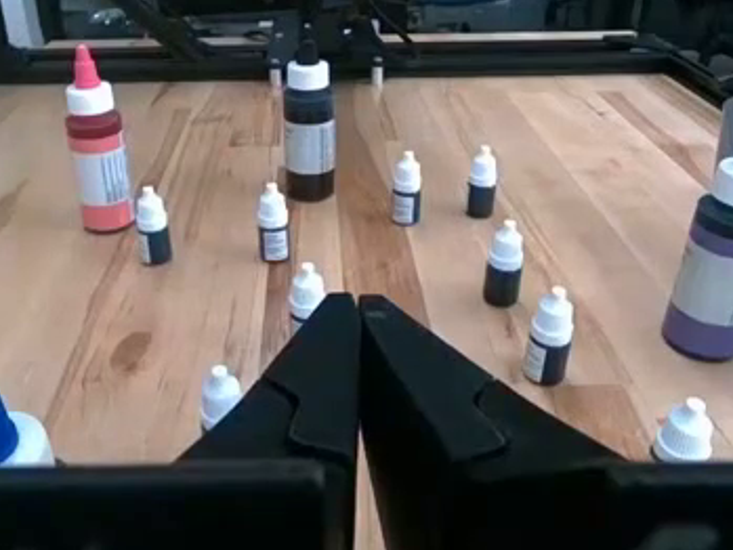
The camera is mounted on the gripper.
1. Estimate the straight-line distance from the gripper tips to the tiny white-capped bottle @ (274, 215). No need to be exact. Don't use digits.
twenty-nine centimetres
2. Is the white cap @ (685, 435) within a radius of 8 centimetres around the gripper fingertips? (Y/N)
N
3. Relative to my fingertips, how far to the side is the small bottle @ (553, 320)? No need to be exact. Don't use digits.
right ten centimetres
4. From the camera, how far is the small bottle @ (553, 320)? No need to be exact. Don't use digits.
thirty centimetres
